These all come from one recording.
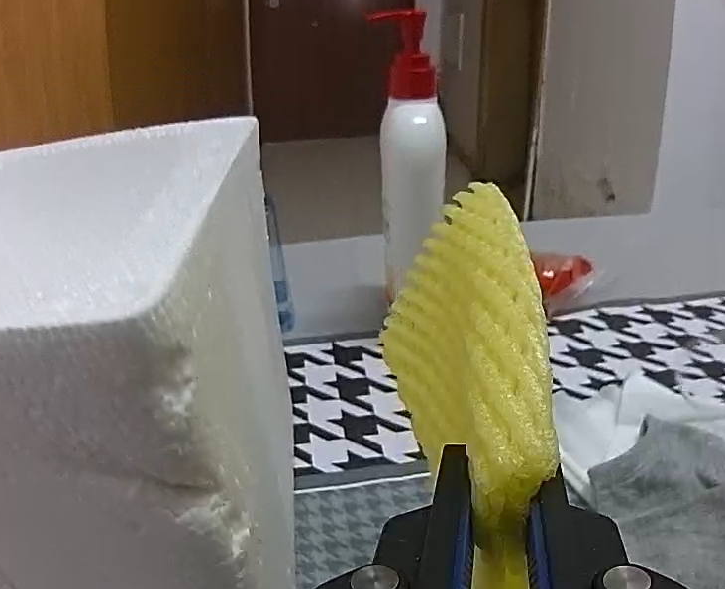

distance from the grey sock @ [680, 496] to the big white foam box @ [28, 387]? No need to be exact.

about 240 mm

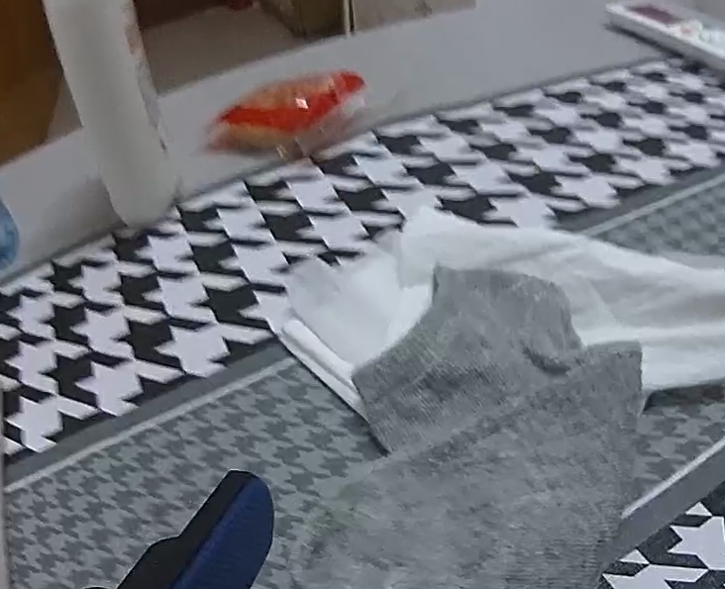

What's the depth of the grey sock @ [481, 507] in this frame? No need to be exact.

about 136 mm

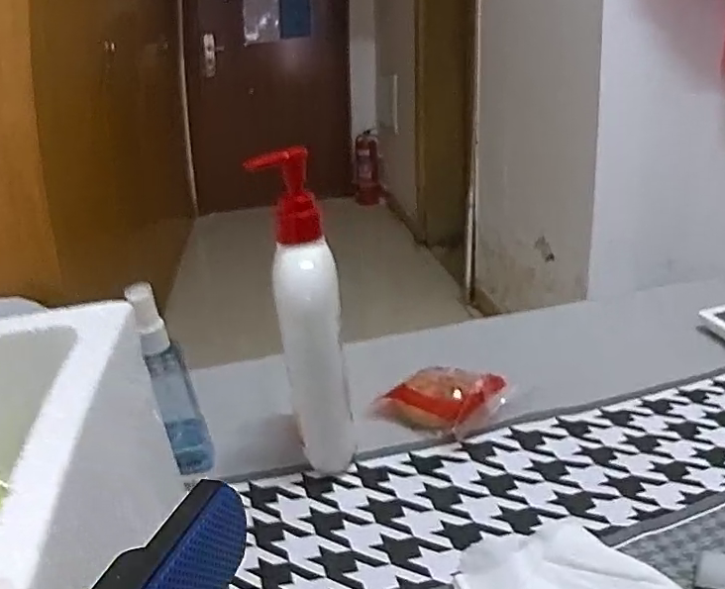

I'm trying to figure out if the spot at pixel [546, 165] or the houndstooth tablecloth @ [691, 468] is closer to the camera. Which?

the houndstooth tablecloth @ [691, 468]

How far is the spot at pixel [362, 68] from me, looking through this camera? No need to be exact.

about 3644 mm

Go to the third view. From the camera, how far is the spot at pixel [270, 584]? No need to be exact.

about 301 mm

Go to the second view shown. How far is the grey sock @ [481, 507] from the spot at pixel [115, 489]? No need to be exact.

about 119 mm

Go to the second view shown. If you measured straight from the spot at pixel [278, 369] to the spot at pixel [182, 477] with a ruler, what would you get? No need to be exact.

about 50 mm

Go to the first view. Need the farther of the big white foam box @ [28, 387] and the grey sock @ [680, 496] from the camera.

the grey sock

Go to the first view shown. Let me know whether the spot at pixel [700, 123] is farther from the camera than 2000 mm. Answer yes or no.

no

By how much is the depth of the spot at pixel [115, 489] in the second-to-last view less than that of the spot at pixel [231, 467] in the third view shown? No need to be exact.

215 mm

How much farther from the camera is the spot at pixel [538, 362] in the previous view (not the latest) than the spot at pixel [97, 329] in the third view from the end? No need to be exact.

61 mm

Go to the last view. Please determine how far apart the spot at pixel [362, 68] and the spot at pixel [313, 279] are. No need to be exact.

about 3586 mm

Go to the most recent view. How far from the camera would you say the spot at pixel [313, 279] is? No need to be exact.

about 340 mm

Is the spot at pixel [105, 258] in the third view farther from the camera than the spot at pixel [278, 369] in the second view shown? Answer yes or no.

yes

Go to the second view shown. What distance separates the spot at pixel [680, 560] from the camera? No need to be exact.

about 134 mm

